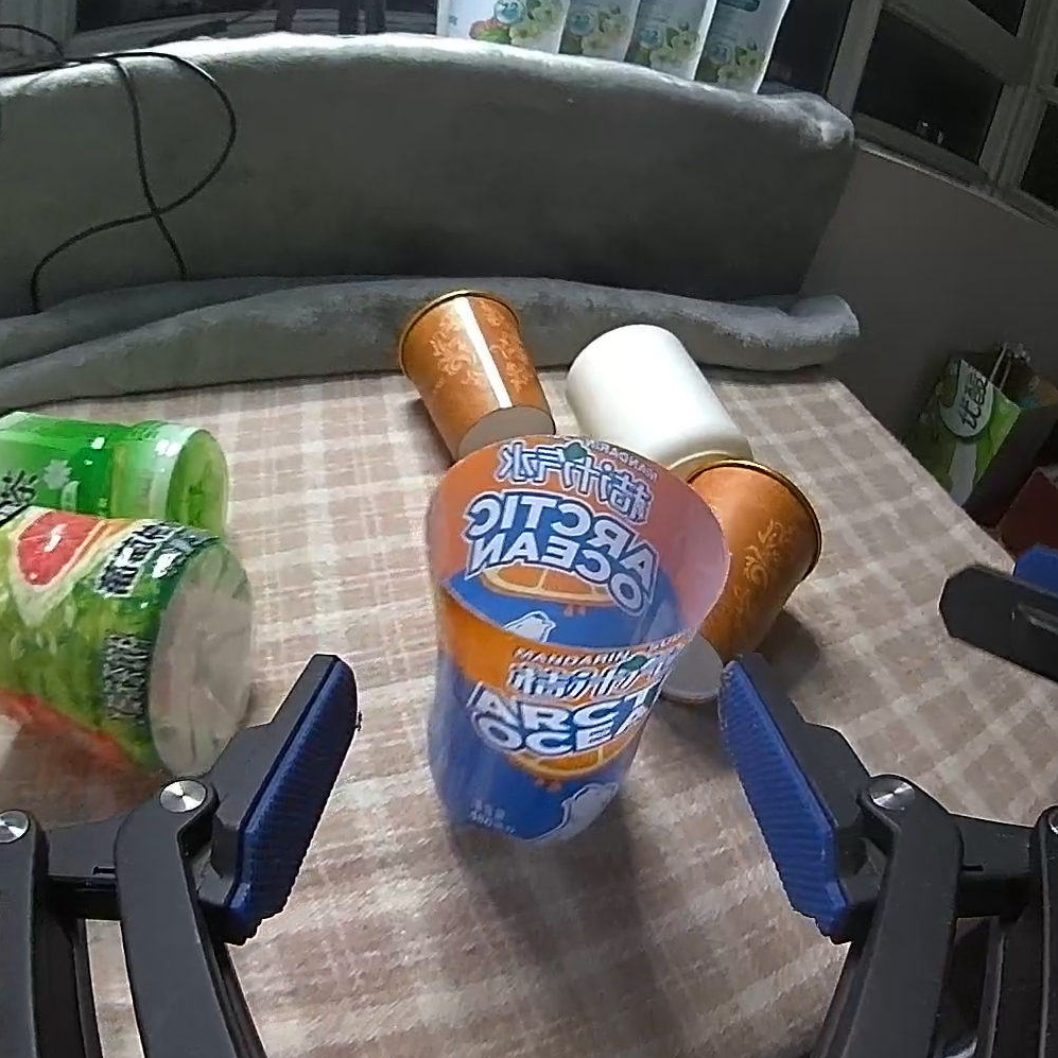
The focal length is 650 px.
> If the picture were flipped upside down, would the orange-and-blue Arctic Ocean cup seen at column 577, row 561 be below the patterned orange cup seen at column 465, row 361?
no
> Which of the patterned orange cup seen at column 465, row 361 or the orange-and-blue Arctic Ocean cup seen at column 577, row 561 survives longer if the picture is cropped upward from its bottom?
the patterned orange cup
